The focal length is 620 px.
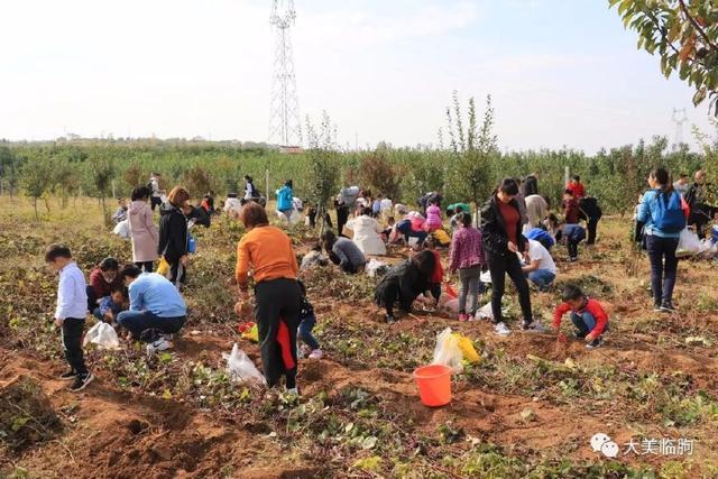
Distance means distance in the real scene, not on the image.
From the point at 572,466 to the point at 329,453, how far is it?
152cm

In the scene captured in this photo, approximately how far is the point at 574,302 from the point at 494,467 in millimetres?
2707

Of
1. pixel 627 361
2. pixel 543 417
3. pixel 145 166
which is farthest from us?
pixel 145 166

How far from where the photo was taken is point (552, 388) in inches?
201

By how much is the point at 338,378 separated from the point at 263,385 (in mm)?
651

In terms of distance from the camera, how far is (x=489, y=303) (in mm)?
7660

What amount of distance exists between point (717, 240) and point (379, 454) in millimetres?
9198

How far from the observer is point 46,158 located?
69.0 ft

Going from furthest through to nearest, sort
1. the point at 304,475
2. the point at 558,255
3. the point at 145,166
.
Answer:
the point at 145,166, the point at 558,255, the point at 304,475

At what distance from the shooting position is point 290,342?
487 centimetres

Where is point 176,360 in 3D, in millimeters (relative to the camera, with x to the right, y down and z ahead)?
(-1739, 1156, 5898)

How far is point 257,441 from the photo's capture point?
168 inches

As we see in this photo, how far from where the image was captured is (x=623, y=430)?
4215mm

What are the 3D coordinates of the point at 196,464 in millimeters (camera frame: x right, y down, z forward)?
(-1058, 1472, 4035)

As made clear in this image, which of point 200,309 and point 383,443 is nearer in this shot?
point 383,443

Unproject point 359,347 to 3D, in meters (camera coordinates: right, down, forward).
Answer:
(0.01, 1.11, 6.35)

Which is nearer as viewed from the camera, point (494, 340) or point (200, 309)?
point (494, 340)

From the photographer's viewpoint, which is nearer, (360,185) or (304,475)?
(304,475)

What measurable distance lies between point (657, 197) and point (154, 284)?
5.54 m

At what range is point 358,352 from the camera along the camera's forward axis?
6.21 m

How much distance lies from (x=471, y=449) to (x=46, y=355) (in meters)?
4.50

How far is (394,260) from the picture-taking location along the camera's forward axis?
11602mm

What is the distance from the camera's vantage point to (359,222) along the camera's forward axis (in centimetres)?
1175
